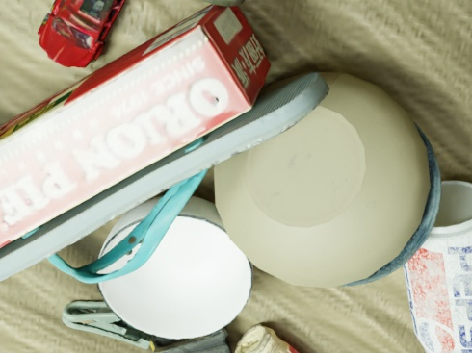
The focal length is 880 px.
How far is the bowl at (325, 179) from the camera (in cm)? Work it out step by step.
Endpoints: (252, 262), (414, 121)
Physical size ≈ 14.5 cm
Size in pixels = √((414 - 252)² + (262 - 121)²) = 215 px
Depth = focal length · physical size / size in pixels = 880 · 14.5 / 215 = 59.3 cm
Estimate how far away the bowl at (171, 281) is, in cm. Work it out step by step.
Endpoints: (97, 285), (252, 285)
Physical size ≈ 11.7 cm
Size in pixels = 252 - 97 = 155 px
Depth = focal length · physical size / size in pixels = 880 · 11.7 / 155 = 66.4 cm
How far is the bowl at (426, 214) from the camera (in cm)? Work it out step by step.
Endpoints: (421, 129), (352, 286)
Physical size ≈ 12.6 cm
Size in pixels = √((421 - 352)² + (286 - 129)²) = 171 px
Depth = focal length · physical size / size in pixels = 880 · 12.6 / 171 = 64.8 cm
